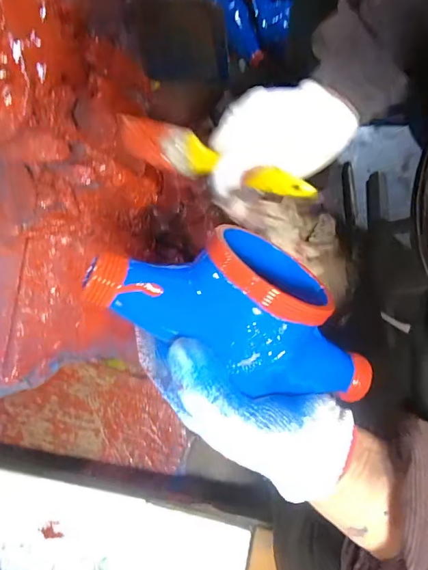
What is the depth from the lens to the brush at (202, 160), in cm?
35.5
